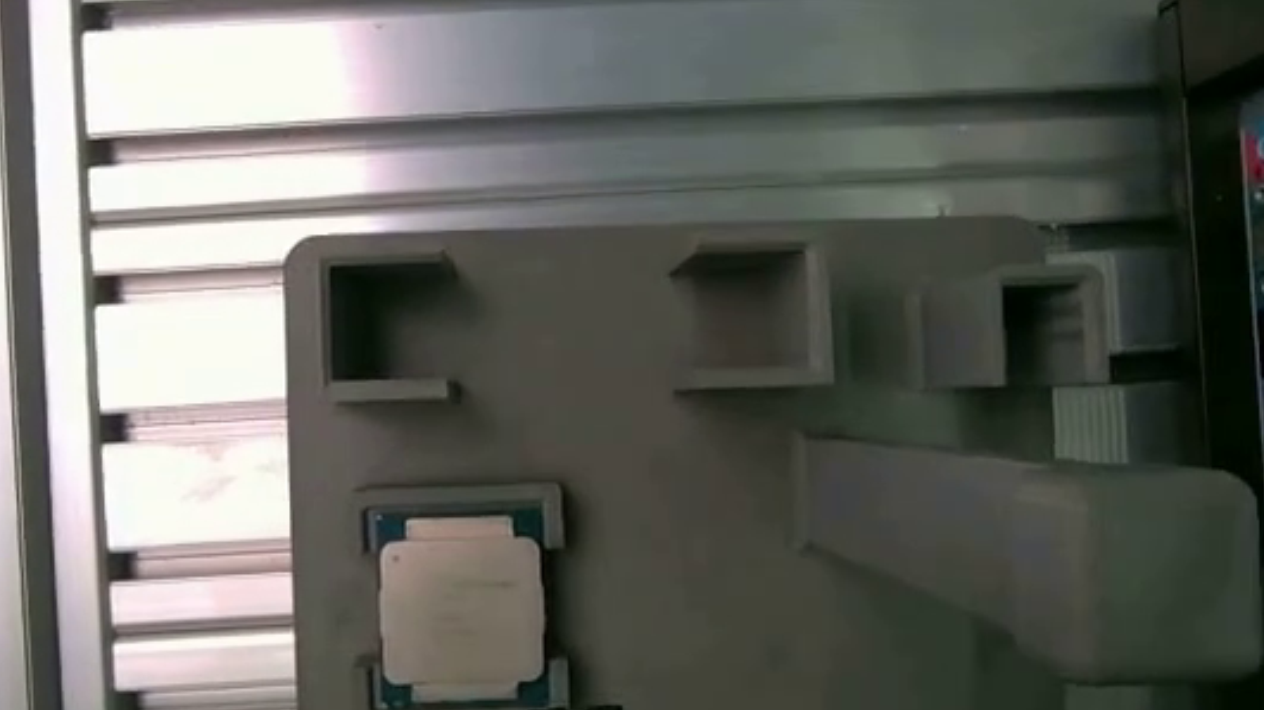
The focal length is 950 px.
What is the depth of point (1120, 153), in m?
0.276
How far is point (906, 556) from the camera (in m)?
0.196
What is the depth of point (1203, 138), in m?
0.258
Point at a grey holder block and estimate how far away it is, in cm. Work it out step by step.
Location: (970, 350)
Edges: (914, 331), (1106, 323)
Size in pixels = √((1106 − 914)² + (331 − 323)²) = 192 px
Physical size ≈ 4.7 cm
Distance = focal length × physical size ÷ size in pixels = 950 × 4.7 ÷ 192 = 23.3 cm
